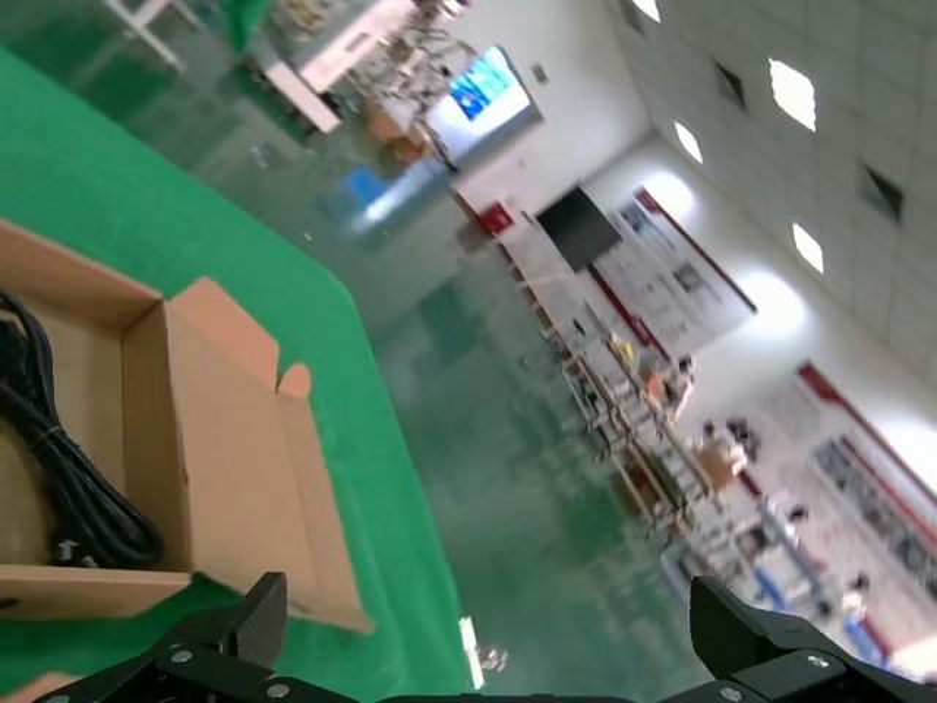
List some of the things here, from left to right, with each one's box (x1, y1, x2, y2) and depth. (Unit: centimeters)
- open cardboard box: [0, 221, 372, 631]; 41.6 cm
- black power cable: [0, 290, 163, 568]; 32.7 cm
- brown cardboard box: [362, 98, 433, 164]; 550.6 cm
- wall-mounted screen: [451, 47, 520, 122]; 535.6 cm
- red box: [477, 202, 514, 236]; 616.1 cm
- wall-mounted screen: [537, 187, 621, 271]; 580.2 cm
- white wall poster: [590, 189, 757, 359]; 536.3 cm
- brown cardboard box: [694, 447, 735, 492]; 430.2 cm
- white wall poster: [717, 363, 937, 663]; 395.8 cm

